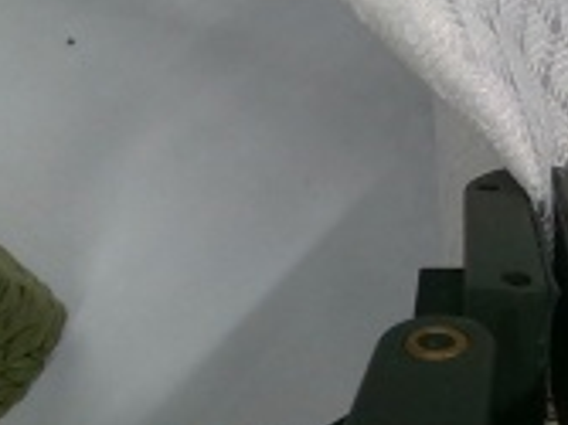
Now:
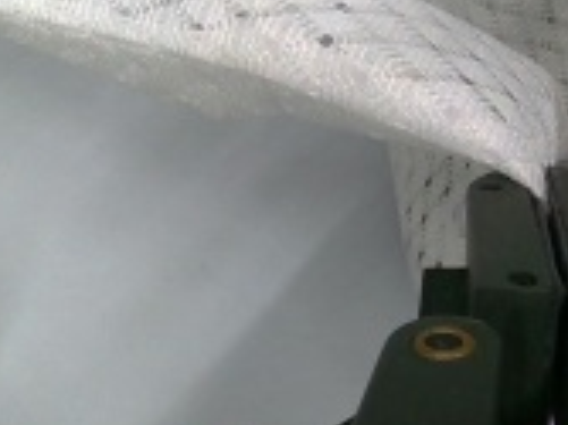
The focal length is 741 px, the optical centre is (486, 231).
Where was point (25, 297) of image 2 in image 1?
[120, 203]
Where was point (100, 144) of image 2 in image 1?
[197, 42]
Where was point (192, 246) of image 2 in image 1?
[293, 159]
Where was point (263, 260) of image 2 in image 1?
[368, 178]
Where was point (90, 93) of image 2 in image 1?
out of view
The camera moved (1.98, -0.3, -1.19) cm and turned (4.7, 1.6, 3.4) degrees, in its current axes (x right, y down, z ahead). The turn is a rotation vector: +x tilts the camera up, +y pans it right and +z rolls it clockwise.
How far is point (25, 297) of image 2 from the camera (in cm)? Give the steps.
In image 1: (120, 203)
Lens distortion: small
Without the rotation = (120, 203) rotated by (-4.7, -1.6, -3.4) degrees = (94, 287)
Parallax in x = 94 − 25 = 69 px
Pixels from centre = 94 − 486 = -392 px
Depth = (focal length × move right − pixels from centre × move ahead) / parallax = (741 × 1.98 − (-392) × (-1.19)) / 69 = (1467.18 − 466.48) / 69 = 1000.7 / 69 = 14.5 cm
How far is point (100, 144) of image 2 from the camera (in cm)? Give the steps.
In image 1: (197, 42)
Lens distortion: small
Without the rotation = (197, 42) rotated by (-4.7, -1.6, -3.4) degrees = (169, 122)
Parallax in x = 169 − 100 = 69 px
Pixels from centre = 169 − 486 = -317 px
Depth = (focal length × move right − pixels from centre × move ahead) / parallax = (741 × 1.98 − (-317) × (-1.19)) / 69 = (1467.18 − 377.23) / 69 = 1089.95 / 69 = 15.8 cm
